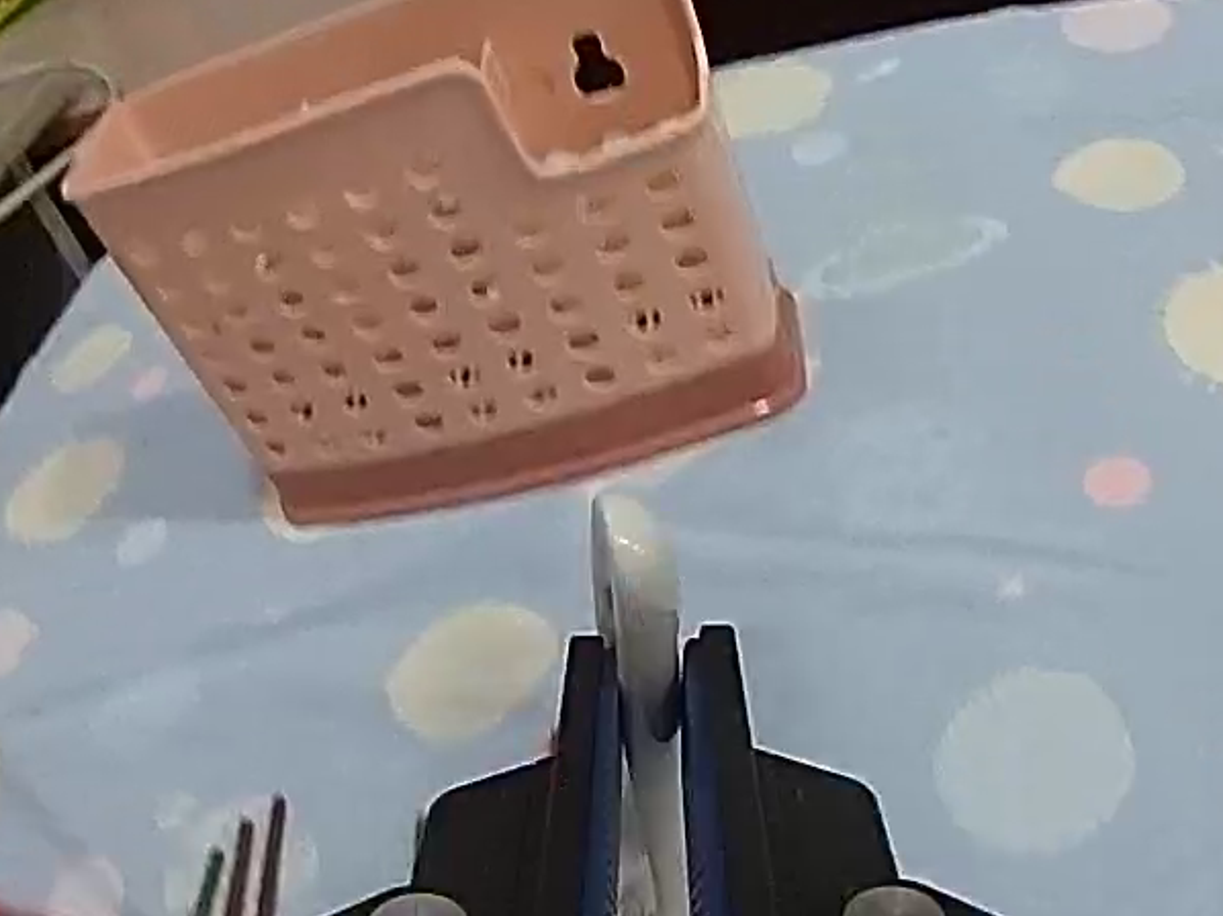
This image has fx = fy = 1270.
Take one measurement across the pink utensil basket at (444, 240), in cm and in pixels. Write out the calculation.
Actual size ≈ 15.9 cm
Opposite edges: (350, 11), (512, 492)
Size in the image = √((512 − 350)² + (492 − 11)²) = 508 px
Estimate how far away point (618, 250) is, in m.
0.355
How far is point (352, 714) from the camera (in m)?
0.354
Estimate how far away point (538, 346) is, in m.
0.371
